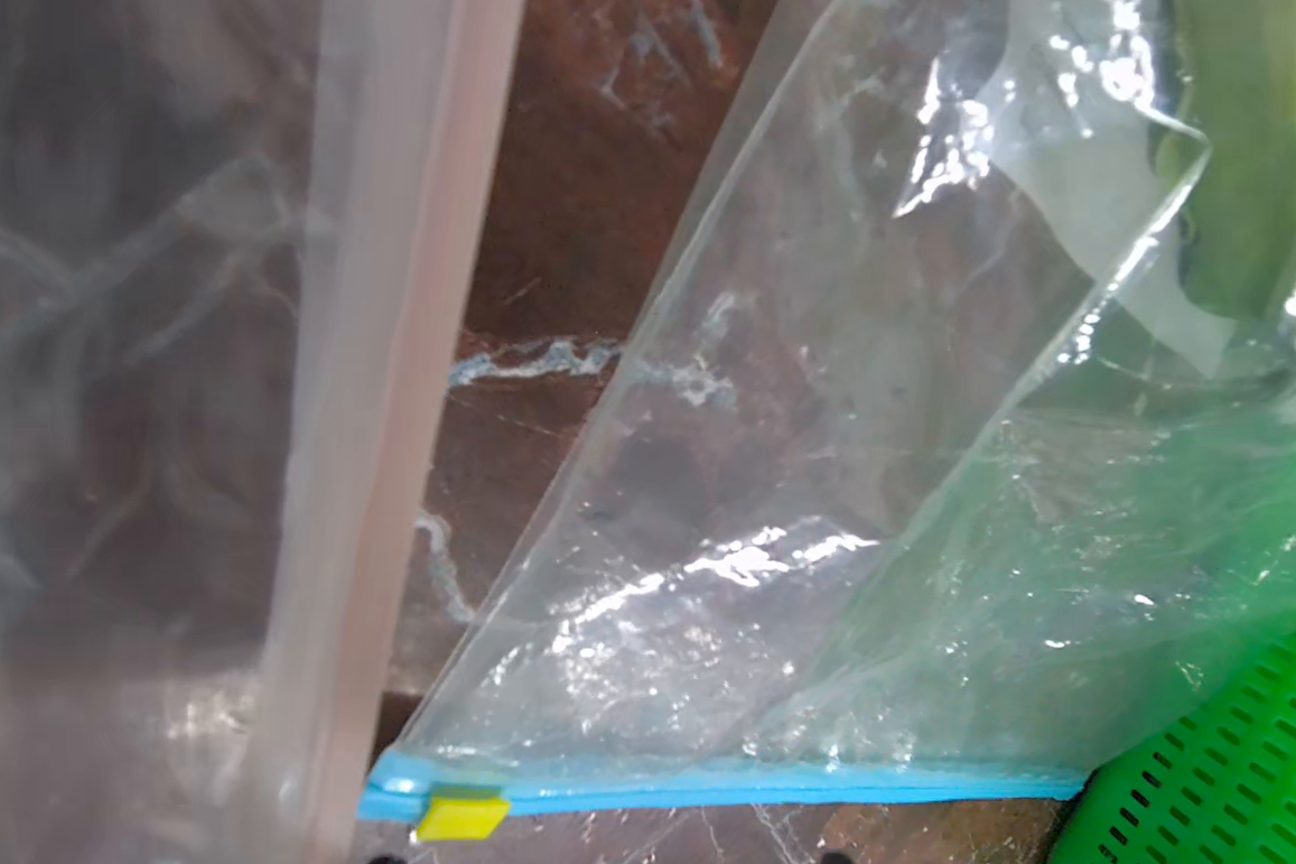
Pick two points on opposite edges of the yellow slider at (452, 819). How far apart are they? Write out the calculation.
Physical span: about 1.4 cm
Edge pixels: (421, 819), (503, 819)
Apparent span = 503 - 421 = 82 px
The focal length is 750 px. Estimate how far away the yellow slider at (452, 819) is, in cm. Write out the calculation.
Depth = focal length * physical span / apparent span = 750 * 1.4 / 82 = 12.8 cm
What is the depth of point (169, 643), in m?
0.101
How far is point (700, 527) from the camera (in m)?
0.138
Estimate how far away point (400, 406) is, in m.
0.105
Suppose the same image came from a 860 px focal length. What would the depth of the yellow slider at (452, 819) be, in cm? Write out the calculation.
Depth = focal length * physical span / apparent span = 860 * 1.4 / 82 = 14.7 cm
